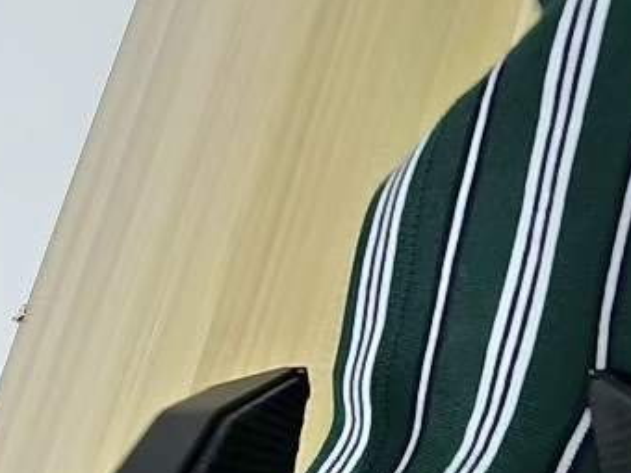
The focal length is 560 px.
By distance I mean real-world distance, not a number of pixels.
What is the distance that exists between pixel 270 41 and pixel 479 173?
19.9 centimetres

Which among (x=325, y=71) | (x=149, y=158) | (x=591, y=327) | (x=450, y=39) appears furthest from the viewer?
(x=149, y=158)

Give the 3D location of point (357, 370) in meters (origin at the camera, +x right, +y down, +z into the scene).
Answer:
(0.010, 0.034, 0.141)

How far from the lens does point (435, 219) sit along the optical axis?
0.14 metres

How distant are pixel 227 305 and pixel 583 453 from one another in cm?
17.2

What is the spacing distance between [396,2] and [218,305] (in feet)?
0.44

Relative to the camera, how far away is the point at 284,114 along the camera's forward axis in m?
0.25

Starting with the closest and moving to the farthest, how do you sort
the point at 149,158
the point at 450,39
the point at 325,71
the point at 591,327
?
the point at 591,327 < the point at 450,39 < the point at 325,71 < the point at 149,158

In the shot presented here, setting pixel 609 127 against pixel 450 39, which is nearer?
pixel 609 127

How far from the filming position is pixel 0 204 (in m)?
0.68

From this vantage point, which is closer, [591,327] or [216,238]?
[591,327]

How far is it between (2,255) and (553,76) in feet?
2.24

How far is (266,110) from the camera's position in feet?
0.90

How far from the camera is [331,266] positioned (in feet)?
0.59

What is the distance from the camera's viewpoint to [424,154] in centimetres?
14.2

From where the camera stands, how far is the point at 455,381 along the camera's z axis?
114 mm

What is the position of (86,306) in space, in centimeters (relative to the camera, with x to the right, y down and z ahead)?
(-16.0, 5.3, 43.7)

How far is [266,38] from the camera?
308mm

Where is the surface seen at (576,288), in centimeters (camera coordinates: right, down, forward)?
(4.7, 0.9, 9.6)

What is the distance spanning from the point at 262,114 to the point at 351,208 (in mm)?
110

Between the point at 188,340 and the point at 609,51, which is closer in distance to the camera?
the point at 609,51

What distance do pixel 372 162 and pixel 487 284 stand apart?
0.08 meters

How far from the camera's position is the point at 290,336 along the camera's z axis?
0.19 m
